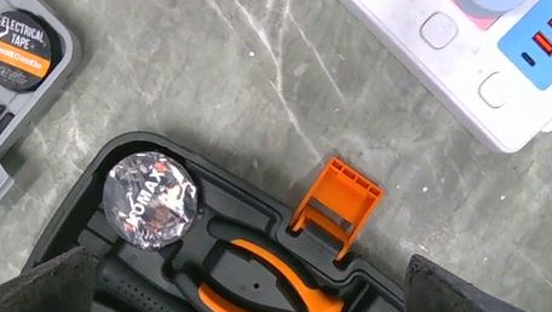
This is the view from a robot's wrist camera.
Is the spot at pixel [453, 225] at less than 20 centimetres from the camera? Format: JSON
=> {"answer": false}
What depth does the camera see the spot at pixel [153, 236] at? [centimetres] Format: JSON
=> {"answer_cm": 28.6}
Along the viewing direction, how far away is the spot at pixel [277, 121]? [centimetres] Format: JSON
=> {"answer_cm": 30.5}
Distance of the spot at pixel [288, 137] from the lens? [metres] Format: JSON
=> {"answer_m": 0.306}
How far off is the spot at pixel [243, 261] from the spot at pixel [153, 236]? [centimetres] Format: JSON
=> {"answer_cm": 5.2}
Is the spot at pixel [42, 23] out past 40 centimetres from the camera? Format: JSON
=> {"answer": false}
